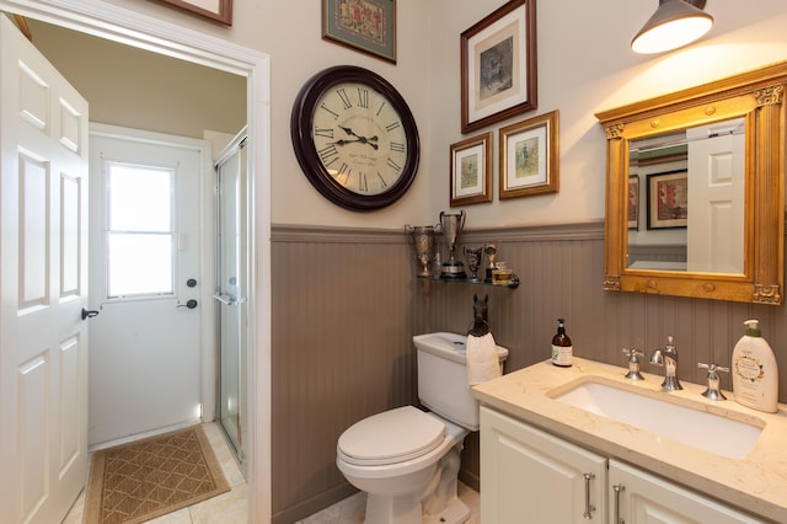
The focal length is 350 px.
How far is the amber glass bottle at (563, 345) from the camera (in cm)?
138.2
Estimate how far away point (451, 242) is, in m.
1.896
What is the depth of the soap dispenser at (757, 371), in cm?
97.7
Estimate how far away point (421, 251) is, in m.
2.018
